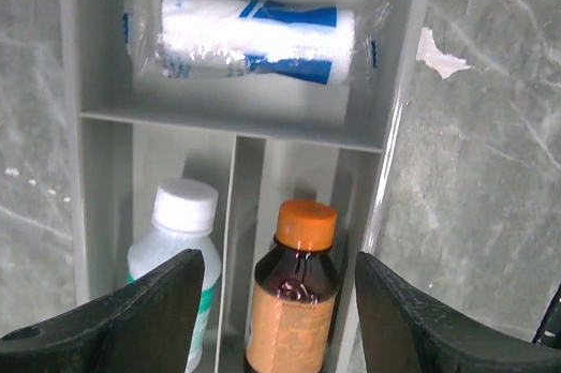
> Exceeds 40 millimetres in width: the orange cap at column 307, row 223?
no
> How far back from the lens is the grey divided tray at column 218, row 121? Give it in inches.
Somewhere near 8.0 inches.
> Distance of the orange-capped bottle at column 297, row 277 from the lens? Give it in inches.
Estimated at 8.0 inches.
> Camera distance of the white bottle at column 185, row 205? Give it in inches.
It's about 7.5 inches away.
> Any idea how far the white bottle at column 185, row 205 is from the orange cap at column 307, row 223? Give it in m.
That's roughly 0.056 metres.
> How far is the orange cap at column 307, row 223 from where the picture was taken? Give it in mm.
Maybe 196 millimetres.
